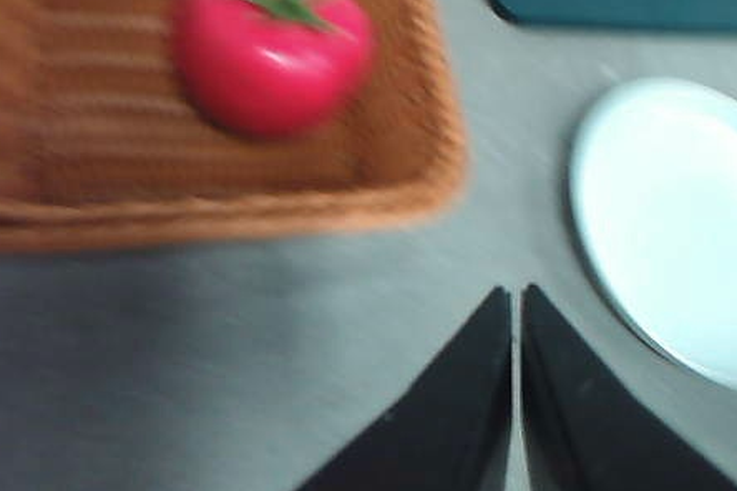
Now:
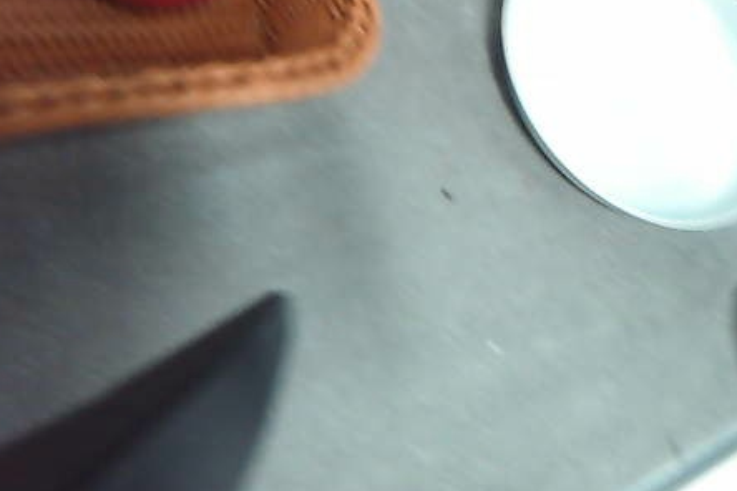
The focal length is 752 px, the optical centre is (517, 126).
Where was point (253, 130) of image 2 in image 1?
[334, 255]
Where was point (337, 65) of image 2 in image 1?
[425, 199]
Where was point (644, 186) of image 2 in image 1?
[706, 342]
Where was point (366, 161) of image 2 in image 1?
[436, 294]
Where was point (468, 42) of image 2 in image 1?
[539, 185]
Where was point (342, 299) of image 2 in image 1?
hidden
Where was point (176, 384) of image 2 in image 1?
on the gripper
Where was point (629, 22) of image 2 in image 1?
[693, 176]
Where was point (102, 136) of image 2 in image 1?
[199, 252]
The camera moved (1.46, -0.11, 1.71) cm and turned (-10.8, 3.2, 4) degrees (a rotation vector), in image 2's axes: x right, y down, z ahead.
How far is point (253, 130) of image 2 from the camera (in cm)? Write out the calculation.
Match in image 1: (334, 255)
Lens distortion: small
Without the rotation = (334, 255) rotated by (10.8, -3.2, -4) degrees = (297, 127)
Disparity in x = 297 - 253 = 44 px
Pixels from centre = 297 - 517 = -220 px
Depth = (focal length * move right - pixels from centre * move ahead) / disparity = (752 * 1.46 - (-220) * 1.71) / 44 = (1097.92 - (-376.2)) / 44 = 1474.12 / 44 = 33.5 cm
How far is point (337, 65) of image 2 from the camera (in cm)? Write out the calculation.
Match in image 1: (425, 199)
Lens distortion: small
Without the rotation = (425, 199) rotated by (10.8, -3.2, -4) degrees = (382, 65)
Disparity in x = 382 - 337 = 45 px
Pixels from centre = 382 - 517 = -135 px
Depth = (focal length * move right - pixels from centre * move ahead) / disparity = (752 * 1.46 - (-135) * 1.71) / 45 = (1097.92 - (-230.85)) / 45 = 1328.77 / 45 = 29.5 cm
